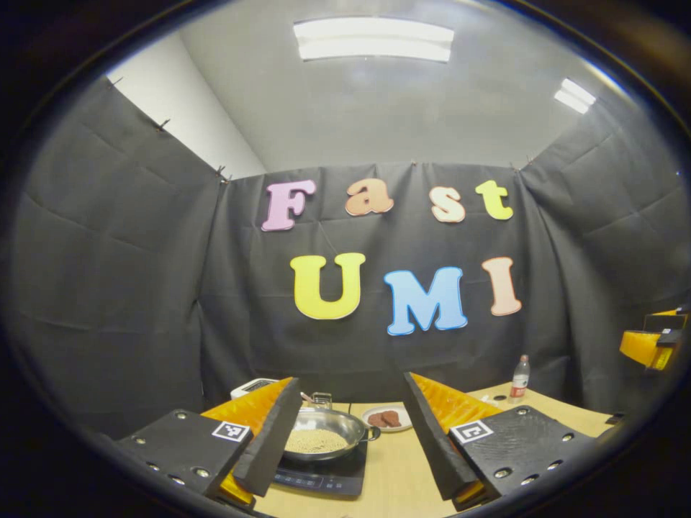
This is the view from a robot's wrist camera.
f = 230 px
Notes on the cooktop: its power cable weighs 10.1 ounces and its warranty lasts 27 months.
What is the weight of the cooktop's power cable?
10.1 ounces

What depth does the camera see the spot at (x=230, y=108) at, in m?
1.87

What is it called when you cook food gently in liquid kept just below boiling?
Simmering

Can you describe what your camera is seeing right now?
Through a round fisheye view, I see a wooden table with a metal pan on a black cooktop, a plate of brown food and a bottle. Black cloth hangs around the table, with colourful letters spelling 'Fast UMI' on it. My two gripper fingers reach in from the bottom, and another orange and black device is at the right edge.

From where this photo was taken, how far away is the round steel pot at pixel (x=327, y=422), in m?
0.53

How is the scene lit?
It is lit by bright rectangular lights on the ceiling.

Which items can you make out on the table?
I can make out a metal pan on a black cooktop, a plate with brown food, a bottle and a white object partly hidden behind my left finger.

